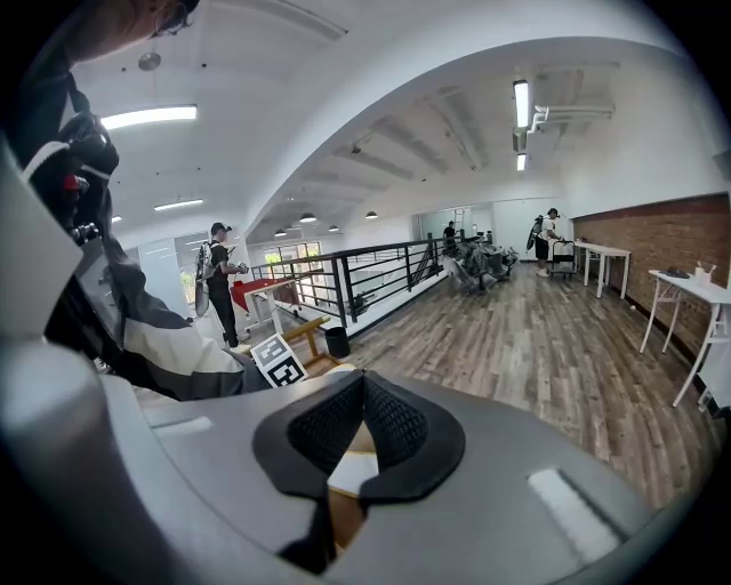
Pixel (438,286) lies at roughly 11.7 ft from the camera.
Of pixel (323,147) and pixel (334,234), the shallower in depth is pixel (323,147).
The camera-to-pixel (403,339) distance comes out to 5.9 ft.
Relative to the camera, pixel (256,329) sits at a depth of 8.3 ft.
